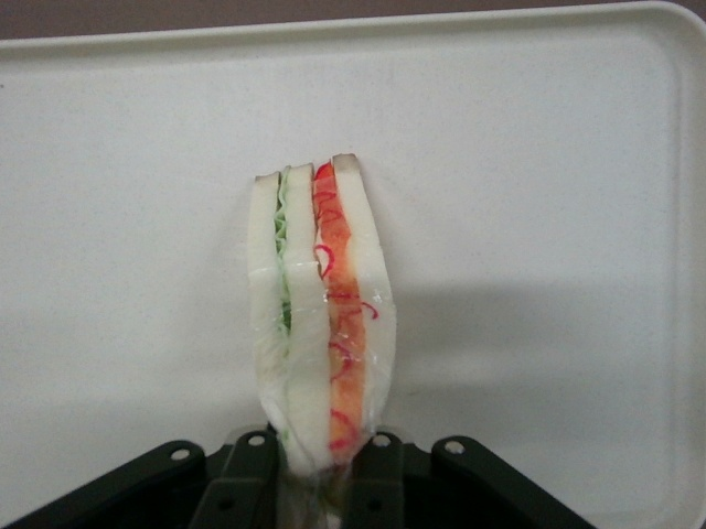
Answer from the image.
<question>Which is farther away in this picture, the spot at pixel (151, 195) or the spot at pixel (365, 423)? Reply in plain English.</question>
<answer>The farther one is the spot at pixel (151, 195).</answer>
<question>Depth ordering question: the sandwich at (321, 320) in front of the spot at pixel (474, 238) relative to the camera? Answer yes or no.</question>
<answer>yes</answer>
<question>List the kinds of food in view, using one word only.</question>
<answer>Sandwich</answer>
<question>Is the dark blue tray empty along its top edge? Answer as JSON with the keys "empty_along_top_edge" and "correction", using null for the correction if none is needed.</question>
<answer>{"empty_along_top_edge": true, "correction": "The tray is off-white, not dark blue."}</answer>
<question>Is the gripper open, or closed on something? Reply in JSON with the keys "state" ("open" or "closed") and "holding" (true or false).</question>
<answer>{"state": "closed", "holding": true}</answer>
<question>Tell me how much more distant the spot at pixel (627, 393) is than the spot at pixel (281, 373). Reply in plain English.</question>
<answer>Roughly 8.5 cm.</answer>
